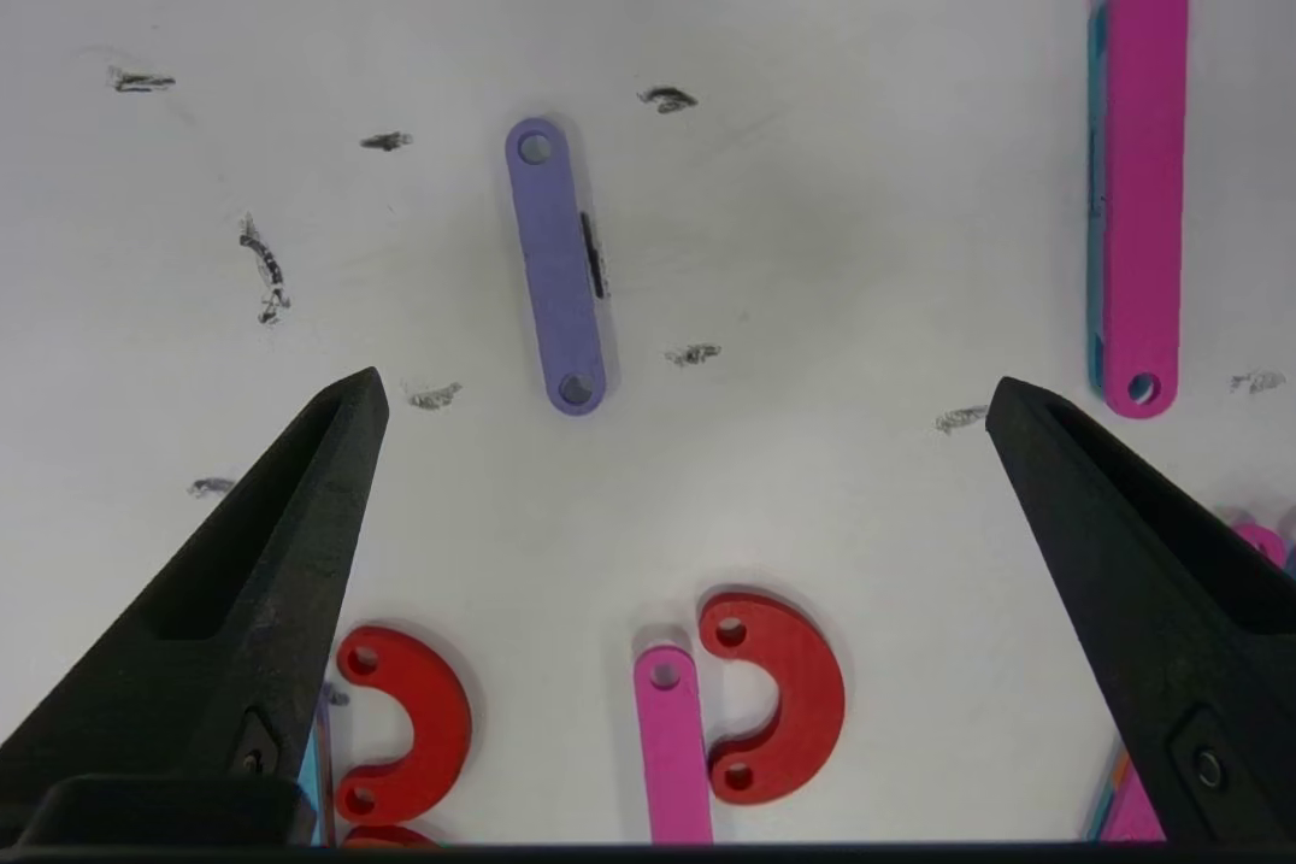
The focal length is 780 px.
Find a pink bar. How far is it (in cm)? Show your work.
Location: (663, 670)
Opposite edges: (642, 750), (703, 742)
Apparent size = sqrt((703 - 642)**2 + (750 - 742)**2) = 62 px
Real size ~ 2.0 cm
Depth = focal length * real size / apparent size = 780 * 2.0 / 62 = 25.2 cm
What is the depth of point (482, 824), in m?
0.27
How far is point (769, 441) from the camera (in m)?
0.24
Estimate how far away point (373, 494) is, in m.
0.25
